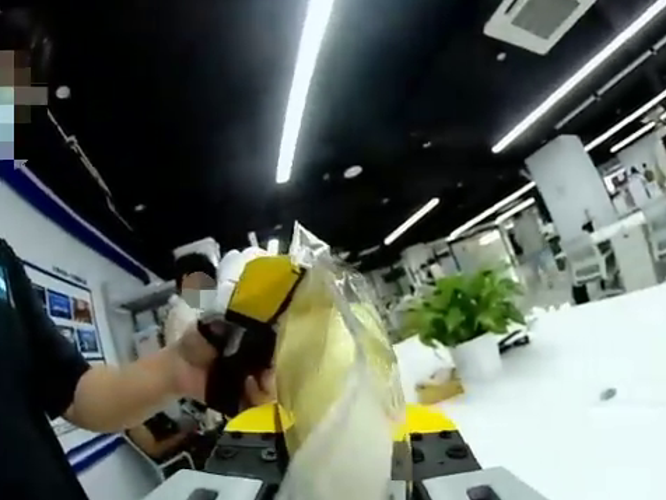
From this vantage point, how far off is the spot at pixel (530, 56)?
Approximately 219 centimetres.

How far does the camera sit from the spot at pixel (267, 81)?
Approximately 214 centimetres.

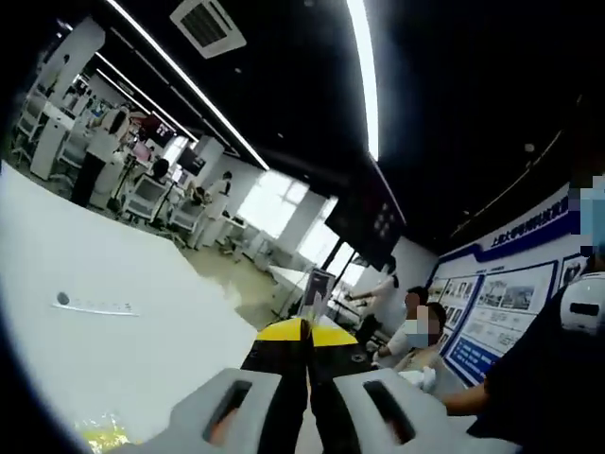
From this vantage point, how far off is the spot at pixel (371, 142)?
Approximately 204 centimetres.

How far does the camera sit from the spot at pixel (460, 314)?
Approximately 170 centimetres.

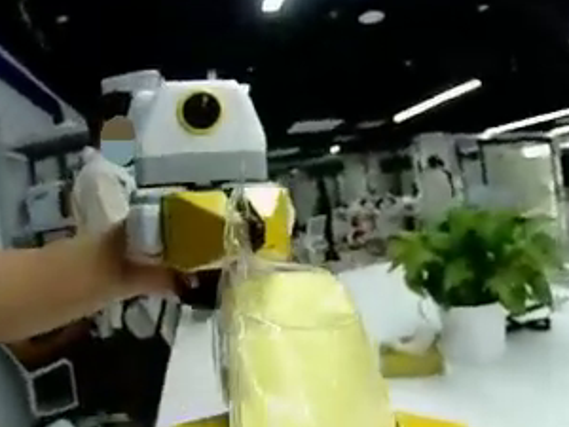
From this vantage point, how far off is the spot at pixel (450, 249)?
Approximately 69 centimetres.

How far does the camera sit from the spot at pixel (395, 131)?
Approximately 528 centimetres.

